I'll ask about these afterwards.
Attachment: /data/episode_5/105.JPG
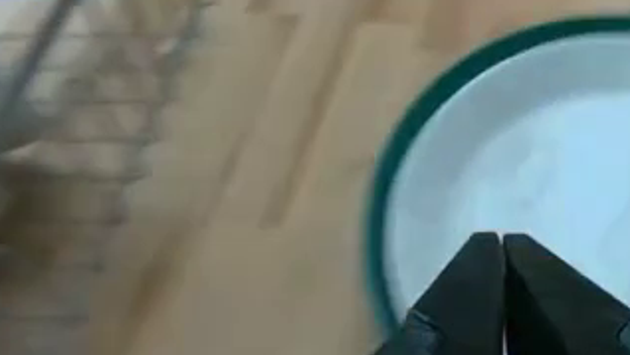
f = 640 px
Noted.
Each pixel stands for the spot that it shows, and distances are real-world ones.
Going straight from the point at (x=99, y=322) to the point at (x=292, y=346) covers ten centimetres.
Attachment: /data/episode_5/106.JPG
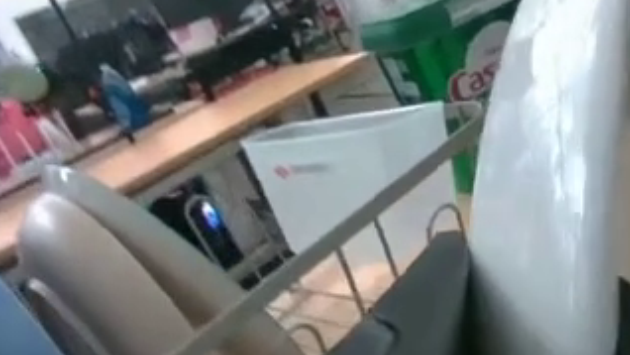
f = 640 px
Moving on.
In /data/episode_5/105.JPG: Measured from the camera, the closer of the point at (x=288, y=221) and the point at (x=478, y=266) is the point at (x=478, y=266).
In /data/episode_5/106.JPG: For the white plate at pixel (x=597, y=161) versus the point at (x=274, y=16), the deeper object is the point at (x=274, y=16).
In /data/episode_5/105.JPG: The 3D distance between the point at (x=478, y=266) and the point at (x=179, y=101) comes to thirty-six centimetres.
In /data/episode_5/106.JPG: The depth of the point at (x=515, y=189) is eight centimetres.
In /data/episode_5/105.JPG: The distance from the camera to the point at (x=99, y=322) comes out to thirty-six centimetres.
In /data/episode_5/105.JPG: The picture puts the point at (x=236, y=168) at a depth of thirty-nine centimetres.
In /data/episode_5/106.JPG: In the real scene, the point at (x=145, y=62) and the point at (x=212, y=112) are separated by ninety-nine centimetres, point to point.
